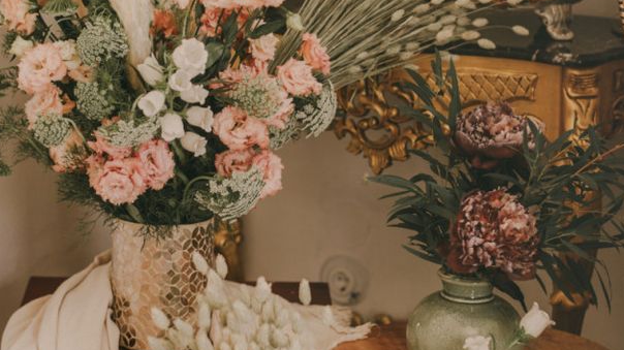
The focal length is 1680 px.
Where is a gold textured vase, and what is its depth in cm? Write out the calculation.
Pixel: (156, 276)
Opposite edges: (121, 345), (183, 224)
Apparent size = sqrt((183 - 121)^2 + (345 - 224)^2) = 136 px
Actual size: about 17.3 cm
Distance from the camera = focal length * actual size / apparent size = 1680 * 17.3 / 136 = 213.7 cm
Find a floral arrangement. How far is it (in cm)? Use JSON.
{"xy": [153, 104], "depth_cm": 198.7}
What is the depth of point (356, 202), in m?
2.781
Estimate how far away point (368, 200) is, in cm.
276.1
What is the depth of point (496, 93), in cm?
223.3
